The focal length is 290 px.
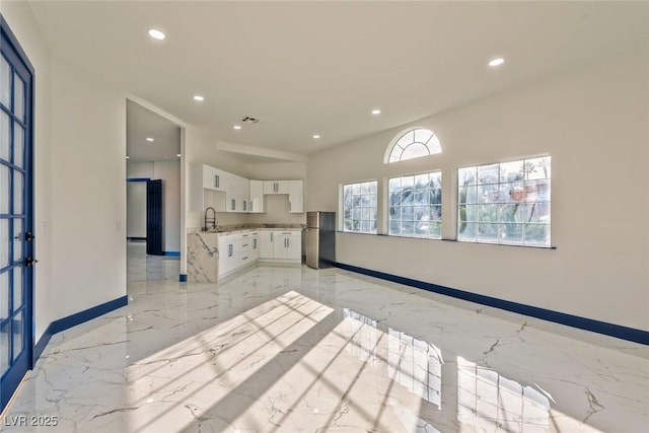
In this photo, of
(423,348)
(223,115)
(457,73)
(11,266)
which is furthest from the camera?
(223,115)

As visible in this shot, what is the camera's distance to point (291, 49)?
281cm

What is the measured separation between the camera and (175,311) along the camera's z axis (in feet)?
12.0

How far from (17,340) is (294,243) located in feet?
16.7

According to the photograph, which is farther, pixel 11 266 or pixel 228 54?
pixel 228 54

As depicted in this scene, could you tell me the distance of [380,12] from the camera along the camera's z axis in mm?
2295

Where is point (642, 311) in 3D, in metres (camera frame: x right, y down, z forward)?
(3.03, 0.91, 2.80)

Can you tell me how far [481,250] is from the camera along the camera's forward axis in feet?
13.2

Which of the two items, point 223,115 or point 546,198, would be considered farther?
point 223,115

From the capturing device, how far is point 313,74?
130 inches

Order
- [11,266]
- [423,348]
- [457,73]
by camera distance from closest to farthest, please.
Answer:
[11,266] → [423,348] → [457,73]

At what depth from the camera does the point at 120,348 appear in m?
2.67

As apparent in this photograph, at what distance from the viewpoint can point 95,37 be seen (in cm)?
264

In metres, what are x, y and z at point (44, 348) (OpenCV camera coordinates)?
(-2.51, 1.18, 2.62)

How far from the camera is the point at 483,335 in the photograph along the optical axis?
118 inches

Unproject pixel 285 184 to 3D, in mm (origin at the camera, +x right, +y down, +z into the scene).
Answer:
(-985, -819, 7395)

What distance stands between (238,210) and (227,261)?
1.60 meters

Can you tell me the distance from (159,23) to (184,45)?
0.30 m

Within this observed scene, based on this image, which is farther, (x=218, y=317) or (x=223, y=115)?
(x=223, y=115)

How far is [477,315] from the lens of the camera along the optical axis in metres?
3.57

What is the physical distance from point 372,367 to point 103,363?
2.19 meters

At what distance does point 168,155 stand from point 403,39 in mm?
7249

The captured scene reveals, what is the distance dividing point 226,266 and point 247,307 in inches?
71.9
